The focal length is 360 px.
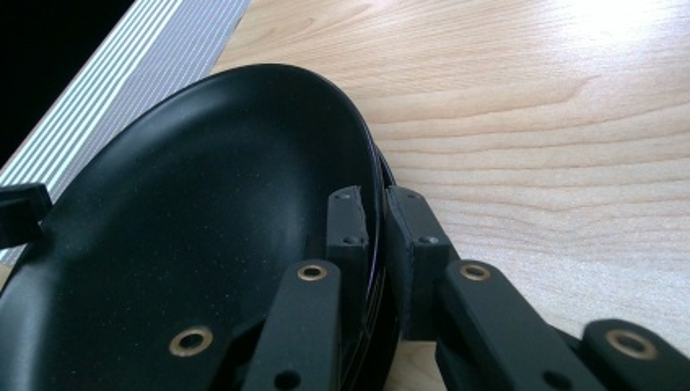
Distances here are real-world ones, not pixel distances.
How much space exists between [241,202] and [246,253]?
2.8 centimetres

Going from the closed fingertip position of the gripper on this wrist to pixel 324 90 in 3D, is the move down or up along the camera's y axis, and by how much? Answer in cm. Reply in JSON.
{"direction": "up", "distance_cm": 5.4}

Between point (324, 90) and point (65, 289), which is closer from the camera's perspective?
point (324, 90)

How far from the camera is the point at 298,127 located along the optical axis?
6.84 inches

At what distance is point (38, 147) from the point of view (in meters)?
0.42

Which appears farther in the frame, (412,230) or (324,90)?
(324,90)

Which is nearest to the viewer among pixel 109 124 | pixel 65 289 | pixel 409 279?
pixel 409 279

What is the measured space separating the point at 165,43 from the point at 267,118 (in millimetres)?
304

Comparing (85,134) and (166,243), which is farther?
(85,134)

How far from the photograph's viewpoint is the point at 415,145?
0.18 meters

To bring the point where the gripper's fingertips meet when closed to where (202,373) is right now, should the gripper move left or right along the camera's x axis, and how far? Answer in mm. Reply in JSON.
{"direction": "left", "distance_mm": 29}

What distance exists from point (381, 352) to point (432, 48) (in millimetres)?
178

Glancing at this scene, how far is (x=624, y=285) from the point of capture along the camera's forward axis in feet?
0.37

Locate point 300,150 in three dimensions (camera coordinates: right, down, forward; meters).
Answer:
(-0.021, -0.021, 0.172)

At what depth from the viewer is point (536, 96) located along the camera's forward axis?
0.16 m

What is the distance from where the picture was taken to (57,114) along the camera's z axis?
0.45 meters

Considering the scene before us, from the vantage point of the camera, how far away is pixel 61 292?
18.8 centimetres

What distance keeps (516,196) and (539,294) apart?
3.9cm

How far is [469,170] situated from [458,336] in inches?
4.13

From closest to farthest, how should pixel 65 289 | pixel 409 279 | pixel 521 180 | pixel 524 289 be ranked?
pixel 409 279 < pixel 524 289 < pixel 521 180 < pixel 65 289

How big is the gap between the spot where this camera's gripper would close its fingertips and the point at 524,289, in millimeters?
62

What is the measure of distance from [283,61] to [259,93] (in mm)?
94

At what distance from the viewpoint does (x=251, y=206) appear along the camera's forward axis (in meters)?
0.18

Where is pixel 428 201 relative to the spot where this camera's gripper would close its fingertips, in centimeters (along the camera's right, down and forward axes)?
(2.9, -0.4, 4.5)

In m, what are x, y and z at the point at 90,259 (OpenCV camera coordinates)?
(-0.142, 0.036, 0.196)

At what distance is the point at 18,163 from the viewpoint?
0.42 meters

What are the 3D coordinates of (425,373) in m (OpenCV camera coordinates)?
(0.029, 0.063, 0.124)
